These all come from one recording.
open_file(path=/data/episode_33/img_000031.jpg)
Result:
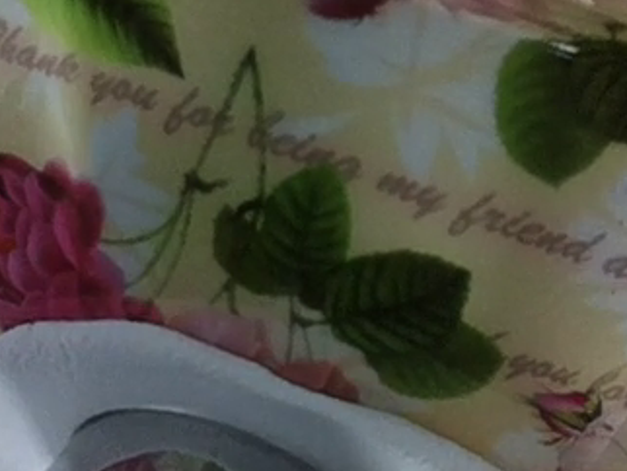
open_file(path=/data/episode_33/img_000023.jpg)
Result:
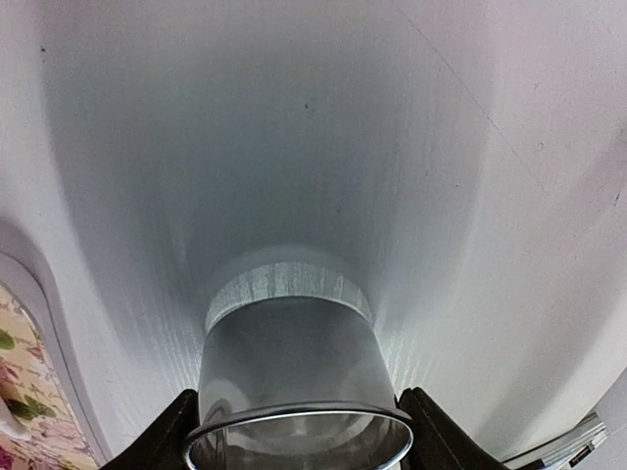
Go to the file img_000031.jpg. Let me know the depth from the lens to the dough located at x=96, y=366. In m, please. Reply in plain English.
That's 0.091m.
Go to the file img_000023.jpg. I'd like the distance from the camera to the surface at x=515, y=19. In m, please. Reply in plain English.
The camera is 0.063m from the surface at x=515, y=19.
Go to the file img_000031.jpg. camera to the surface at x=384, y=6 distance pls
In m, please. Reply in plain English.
The camera is 0.064m from the surface at x=384, y=6.
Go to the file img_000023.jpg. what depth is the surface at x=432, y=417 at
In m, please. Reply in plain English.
Its depth is about 0.073m.
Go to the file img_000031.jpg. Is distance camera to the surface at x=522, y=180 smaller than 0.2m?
Yes.
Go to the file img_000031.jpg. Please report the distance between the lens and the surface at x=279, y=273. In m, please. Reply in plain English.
The depth is 0.081m.
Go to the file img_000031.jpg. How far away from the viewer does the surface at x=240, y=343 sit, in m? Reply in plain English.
Maybe 0.087m.
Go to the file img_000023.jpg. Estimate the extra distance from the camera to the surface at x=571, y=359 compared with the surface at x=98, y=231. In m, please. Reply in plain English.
Around 0.073m, I think.
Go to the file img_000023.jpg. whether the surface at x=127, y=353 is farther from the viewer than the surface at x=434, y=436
Yes.
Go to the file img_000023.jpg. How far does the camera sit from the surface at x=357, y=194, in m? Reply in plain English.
The depth is 0.083m.
